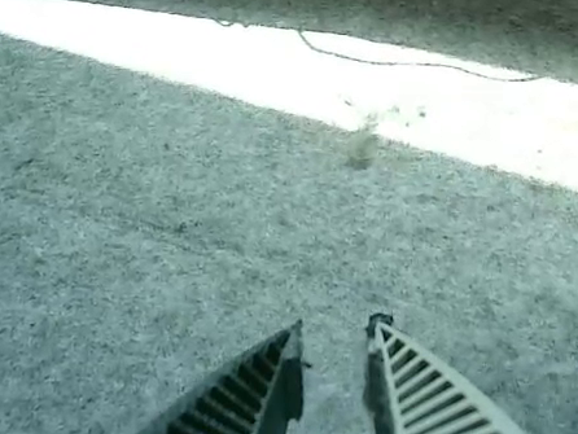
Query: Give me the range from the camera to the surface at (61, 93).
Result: Approx. 334 millimetres.
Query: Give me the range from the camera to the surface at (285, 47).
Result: Approx. 358 millimetres.
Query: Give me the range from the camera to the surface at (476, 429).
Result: Approx. 95 millimetres.
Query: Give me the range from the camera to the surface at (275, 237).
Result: Approx. 269 millimetres.
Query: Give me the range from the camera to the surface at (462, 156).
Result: Approx. 299 millimetres.
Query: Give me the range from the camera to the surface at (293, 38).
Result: Approx. 364 millimetres.
